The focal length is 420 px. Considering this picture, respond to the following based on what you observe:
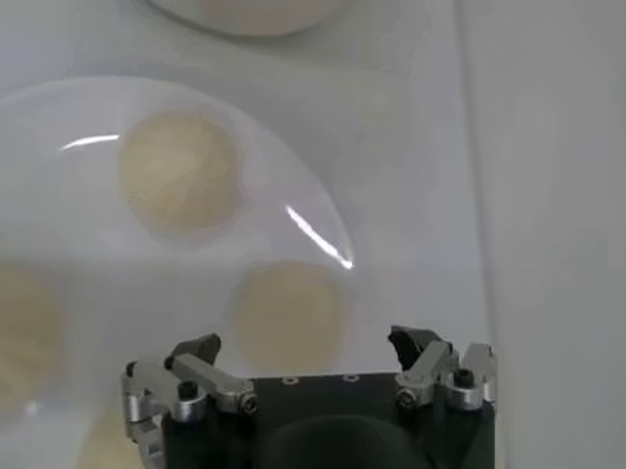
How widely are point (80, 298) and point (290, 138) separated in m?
0.20

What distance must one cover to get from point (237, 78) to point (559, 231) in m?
0.32

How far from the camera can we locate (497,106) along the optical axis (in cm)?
46.3

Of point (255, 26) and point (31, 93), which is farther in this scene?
point (255, 26)

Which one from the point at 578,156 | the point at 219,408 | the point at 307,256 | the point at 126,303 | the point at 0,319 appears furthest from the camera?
the point at 578,156

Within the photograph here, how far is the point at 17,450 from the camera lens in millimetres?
228

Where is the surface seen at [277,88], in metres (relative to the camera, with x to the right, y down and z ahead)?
(-0.031, -0.123, 0.356)

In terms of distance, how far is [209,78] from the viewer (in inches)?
12.90

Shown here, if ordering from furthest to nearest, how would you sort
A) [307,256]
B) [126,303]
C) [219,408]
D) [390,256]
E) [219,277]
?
[390,256]
[307,256]
[219,277]
[126,303]
[219,408]

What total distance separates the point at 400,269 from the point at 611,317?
0.635ft

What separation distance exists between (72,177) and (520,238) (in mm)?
403

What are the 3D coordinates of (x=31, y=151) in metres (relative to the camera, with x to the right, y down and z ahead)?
(-0.171, -0.051, 0.245)

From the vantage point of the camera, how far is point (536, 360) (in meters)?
0.41

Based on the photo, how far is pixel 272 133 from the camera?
1.046ft

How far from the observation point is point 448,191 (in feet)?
1.40

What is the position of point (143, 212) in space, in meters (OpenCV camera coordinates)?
(-0.116, -0.015, 0.281)

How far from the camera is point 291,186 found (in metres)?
0.33

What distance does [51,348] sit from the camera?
0.24 meters

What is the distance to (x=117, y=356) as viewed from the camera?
0.858 ft

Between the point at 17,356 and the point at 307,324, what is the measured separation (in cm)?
19.3

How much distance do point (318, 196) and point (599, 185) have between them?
0.29m

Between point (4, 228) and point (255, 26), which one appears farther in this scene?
point (255, 26)

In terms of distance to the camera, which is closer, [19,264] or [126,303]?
[19,264]
